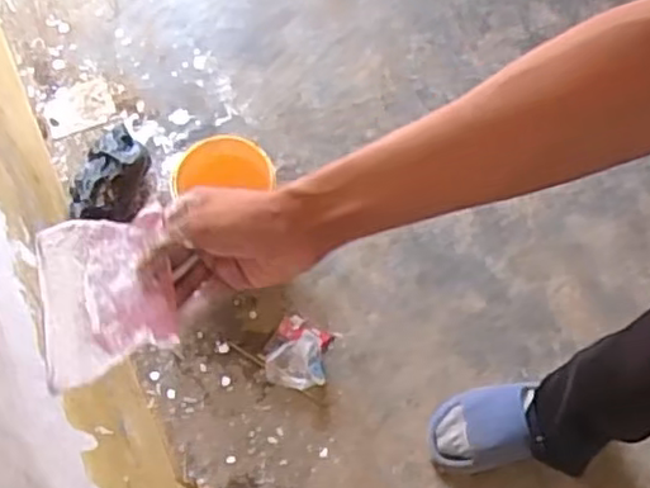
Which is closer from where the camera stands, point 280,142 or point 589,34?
point 589,34

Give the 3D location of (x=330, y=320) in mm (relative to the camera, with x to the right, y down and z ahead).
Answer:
(8, 128, 1350)

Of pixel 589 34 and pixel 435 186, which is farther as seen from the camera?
pixel 435 186

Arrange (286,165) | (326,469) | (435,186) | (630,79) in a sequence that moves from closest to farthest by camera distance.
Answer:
(630,79), (435,186), (326,469), (286,165)

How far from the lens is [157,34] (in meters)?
1.525

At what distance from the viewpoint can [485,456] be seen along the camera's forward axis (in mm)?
1259

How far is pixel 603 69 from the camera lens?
1.441 ft

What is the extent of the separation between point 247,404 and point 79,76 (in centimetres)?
67.6

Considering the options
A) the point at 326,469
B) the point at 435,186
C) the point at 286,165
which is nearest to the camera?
the point at 435,186

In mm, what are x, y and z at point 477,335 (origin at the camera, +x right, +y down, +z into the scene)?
(257, 154, 1362)

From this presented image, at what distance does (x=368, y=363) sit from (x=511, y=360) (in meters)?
0.242

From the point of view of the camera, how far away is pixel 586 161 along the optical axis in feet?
1.546

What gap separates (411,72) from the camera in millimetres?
1539

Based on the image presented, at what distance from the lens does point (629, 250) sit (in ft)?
4.623

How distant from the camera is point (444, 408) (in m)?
1.289

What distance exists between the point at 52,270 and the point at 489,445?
34.16 inches

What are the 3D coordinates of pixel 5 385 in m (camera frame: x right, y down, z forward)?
(-0.243, 0.108, 0.611)

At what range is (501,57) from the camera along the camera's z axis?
1.563 metres

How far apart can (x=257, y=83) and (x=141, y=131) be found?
9.24 inches

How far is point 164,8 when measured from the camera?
155.6cm

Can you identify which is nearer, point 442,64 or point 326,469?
point 326,469

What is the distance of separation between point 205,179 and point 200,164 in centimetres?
2.7

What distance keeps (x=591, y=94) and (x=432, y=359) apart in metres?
0.943
